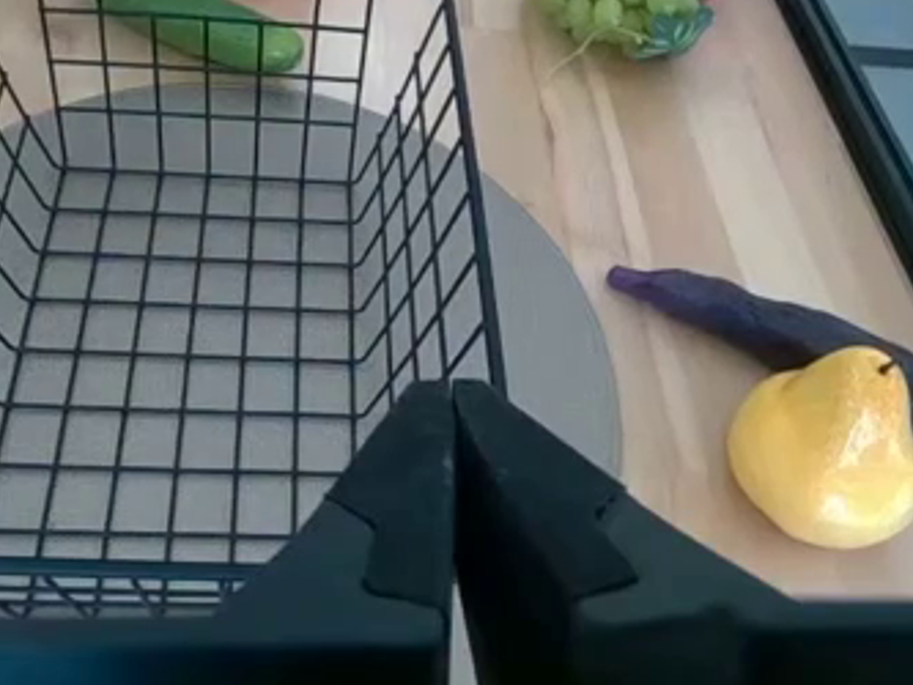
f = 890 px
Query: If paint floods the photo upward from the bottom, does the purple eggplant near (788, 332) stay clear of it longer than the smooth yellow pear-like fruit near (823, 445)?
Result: Yes
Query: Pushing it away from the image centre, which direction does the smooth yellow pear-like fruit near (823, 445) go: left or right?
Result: Right
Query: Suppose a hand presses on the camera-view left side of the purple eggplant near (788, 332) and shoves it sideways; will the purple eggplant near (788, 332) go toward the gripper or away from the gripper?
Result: Away from the gripper
